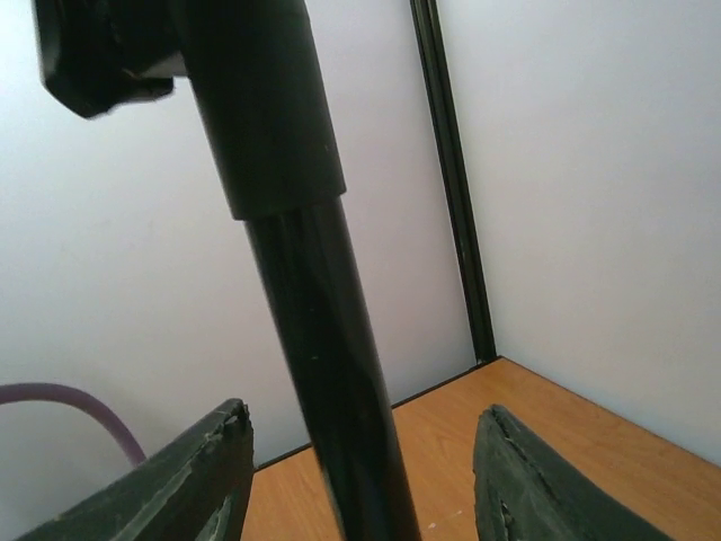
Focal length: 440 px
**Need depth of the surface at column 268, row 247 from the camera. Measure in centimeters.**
7.8 centimeters

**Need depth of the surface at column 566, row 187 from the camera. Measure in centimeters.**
54.9 centimeters

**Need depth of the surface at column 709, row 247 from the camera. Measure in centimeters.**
41.1 centimeters

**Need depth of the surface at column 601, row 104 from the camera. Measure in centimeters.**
47.0 centimeters

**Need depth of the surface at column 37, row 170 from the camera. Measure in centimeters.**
54.0 centimeters

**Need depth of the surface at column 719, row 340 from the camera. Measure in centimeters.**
42.9 centimeters

